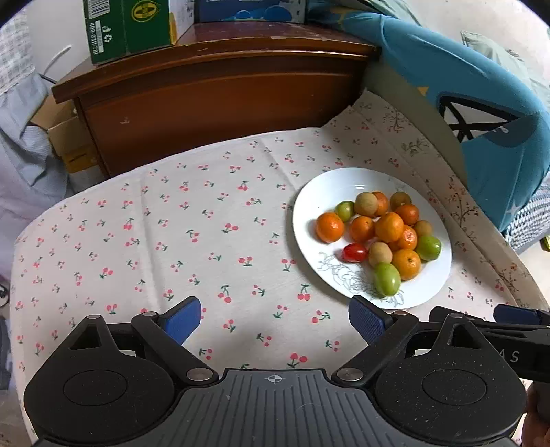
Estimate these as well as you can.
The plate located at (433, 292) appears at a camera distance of 0.233 metres.
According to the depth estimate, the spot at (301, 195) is 0.302 metres from the camera.
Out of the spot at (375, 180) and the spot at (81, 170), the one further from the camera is the spot at (81, 170).
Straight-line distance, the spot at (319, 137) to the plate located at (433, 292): 0.289 metres.
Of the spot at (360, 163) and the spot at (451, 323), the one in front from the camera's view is the spot at (451, 323).
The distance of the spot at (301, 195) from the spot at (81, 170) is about 0.495 metres.
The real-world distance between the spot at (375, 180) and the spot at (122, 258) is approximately 0.338 metres.
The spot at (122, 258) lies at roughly 0.249 metres from the camera.
